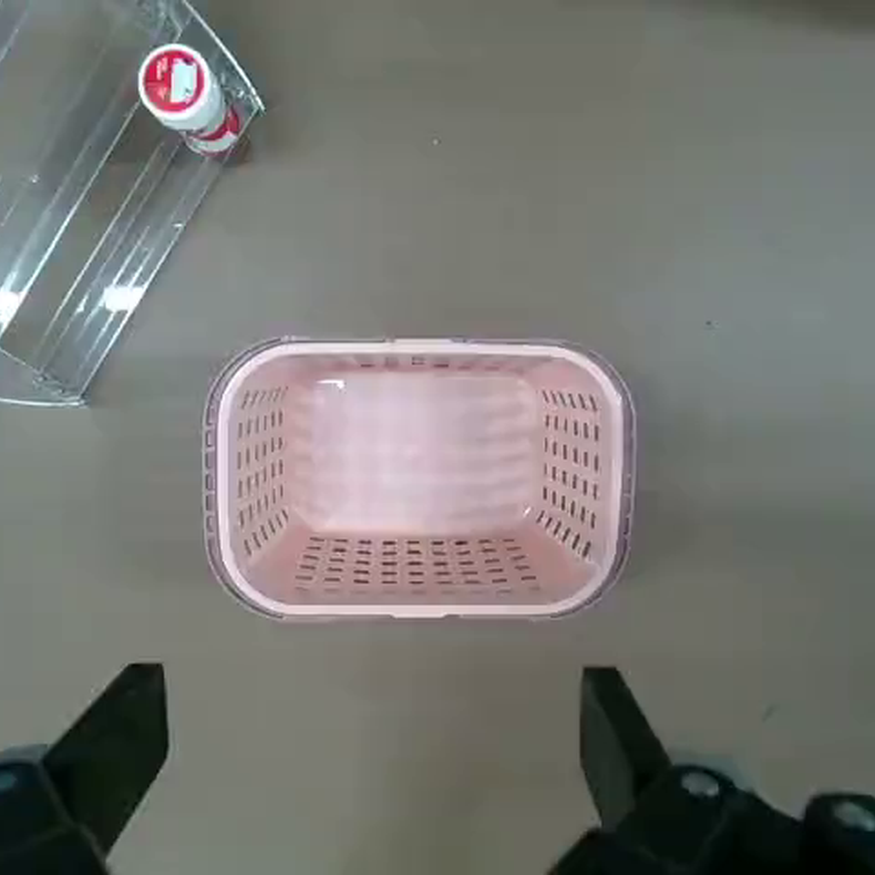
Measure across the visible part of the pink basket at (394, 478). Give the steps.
Physical span ~ 29.8 cm
Edges: (205, 479), (631, 479)
Apparent span = 631 - 205 = 426 px
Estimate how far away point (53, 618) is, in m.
0.674
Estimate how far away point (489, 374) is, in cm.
65.1
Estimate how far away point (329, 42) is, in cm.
62.1
